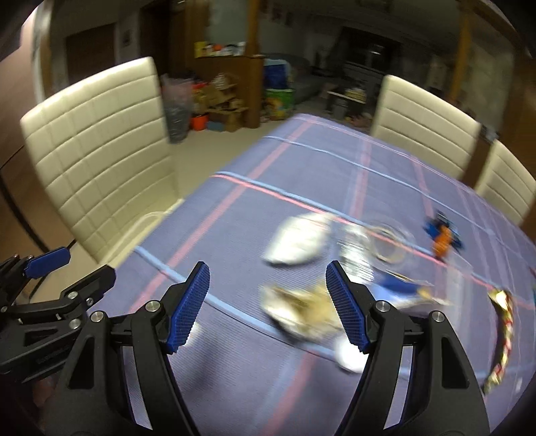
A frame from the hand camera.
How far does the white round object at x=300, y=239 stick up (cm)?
Around 2.7 cm
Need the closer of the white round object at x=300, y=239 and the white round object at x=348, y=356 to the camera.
The white round object at x=348, y=356
